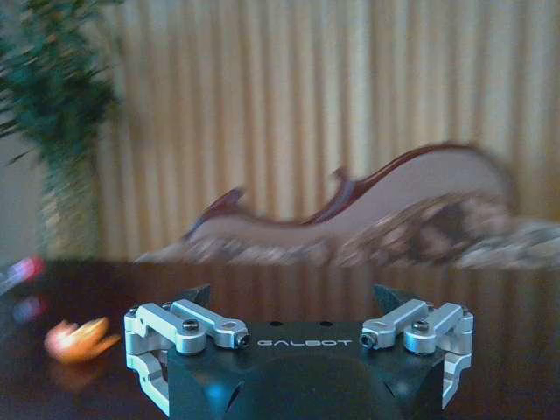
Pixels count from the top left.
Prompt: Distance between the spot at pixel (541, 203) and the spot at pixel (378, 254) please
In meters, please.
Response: 1.32 meters

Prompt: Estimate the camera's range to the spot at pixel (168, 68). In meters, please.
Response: Close to 2.44 meters.

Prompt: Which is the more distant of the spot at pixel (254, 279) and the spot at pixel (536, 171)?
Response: I think the spot at pixel (536, 171).

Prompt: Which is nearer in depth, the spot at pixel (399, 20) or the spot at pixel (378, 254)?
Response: The spot at pixel (378, 254) is nearer.

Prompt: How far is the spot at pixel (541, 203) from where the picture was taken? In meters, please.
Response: Maybe 2.04 meters.

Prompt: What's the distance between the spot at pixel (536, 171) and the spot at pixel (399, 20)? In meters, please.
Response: ~1.24 meters

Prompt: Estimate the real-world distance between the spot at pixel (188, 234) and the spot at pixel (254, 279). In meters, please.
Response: It's about 1.46 meters.

